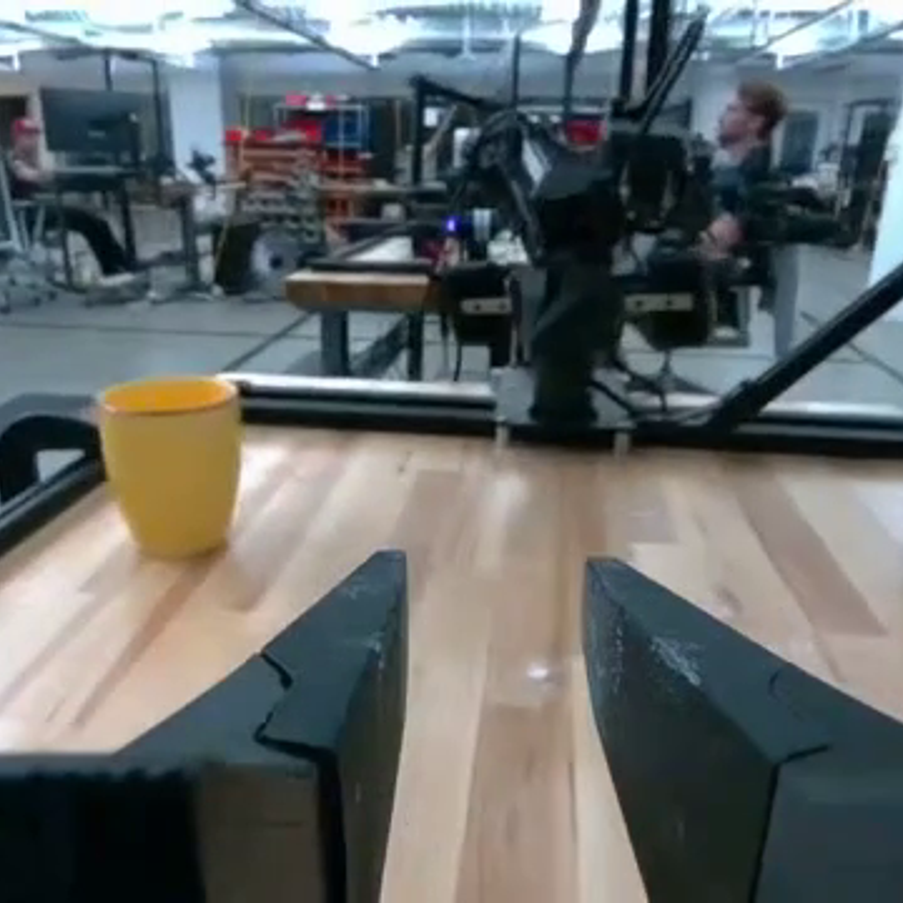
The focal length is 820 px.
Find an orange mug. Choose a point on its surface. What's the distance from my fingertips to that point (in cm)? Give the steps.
Where the fingertips would meet: pixel (507, 601), depth ≈ 11.0 cm
Orange mug: pixel (171, 465), depth ≈ 49.4 cm
Forward = object depth - fingertip depth = 49.4 - 11.0 = 38.4 cm
Right of the fingertips ≈ -16.9 cm
Down from the fingertips ≈ -1.6 cm
Total distance = √(forward² + right² + down²) = √(38.4² + (-16.9)² + (-1.6)²) = 42.0 cm
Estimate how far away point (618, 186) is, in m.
0.543
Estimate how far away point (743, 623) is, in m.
0.458
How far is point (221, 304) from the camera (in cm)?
534.4
